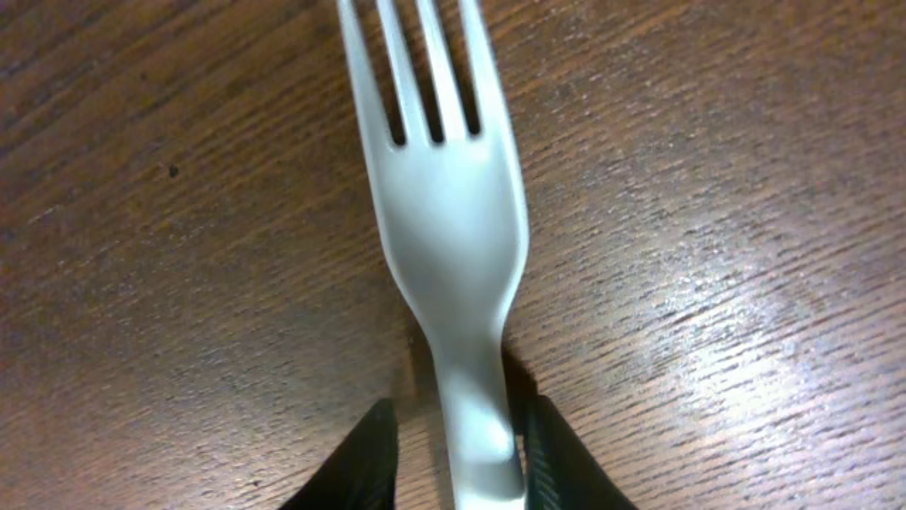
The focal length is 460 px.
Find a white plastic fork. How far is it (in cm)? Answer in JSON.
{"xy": [446, 213], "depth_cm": 8.0}
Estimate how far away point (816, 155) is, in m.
0.078
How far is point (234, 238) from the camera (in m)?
0.086
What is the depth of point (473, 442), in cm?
9.4
